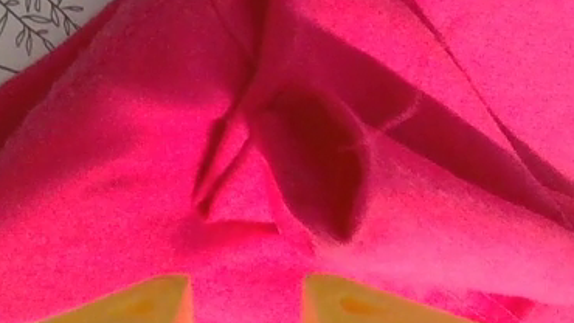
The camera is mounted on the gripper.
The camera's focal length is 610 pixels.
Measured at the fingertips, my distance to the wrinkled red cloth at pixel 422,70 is 8 cm.
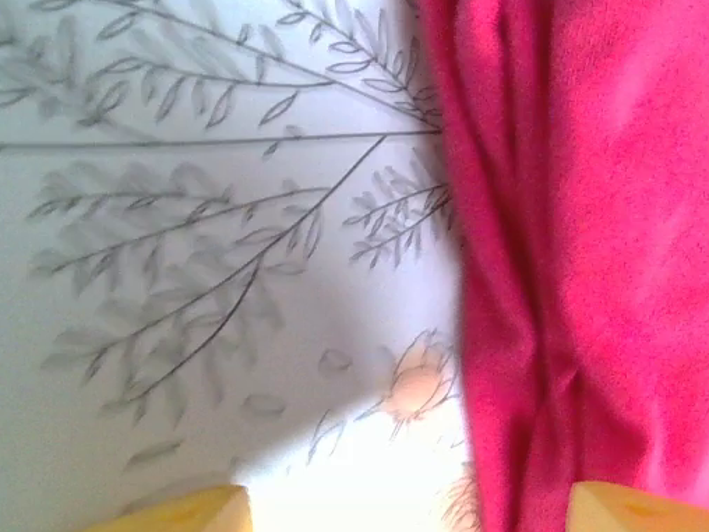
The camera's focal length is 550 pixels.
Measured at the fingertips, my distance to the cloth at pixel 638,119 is 9 cm.
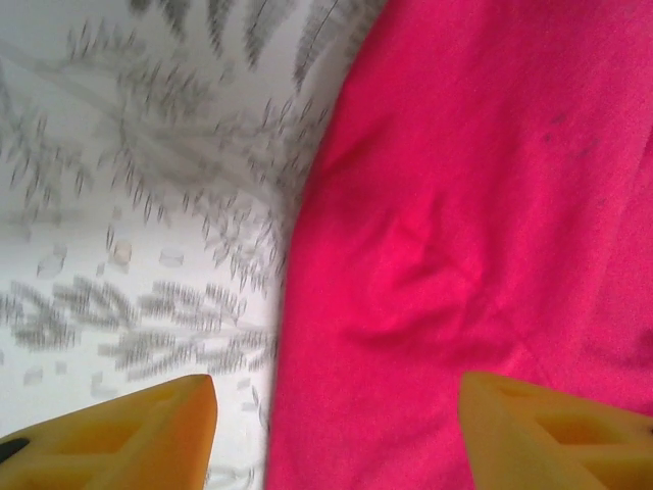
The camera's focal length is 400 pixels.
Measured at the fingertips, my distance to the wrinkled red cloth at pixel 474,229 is 10 cm.
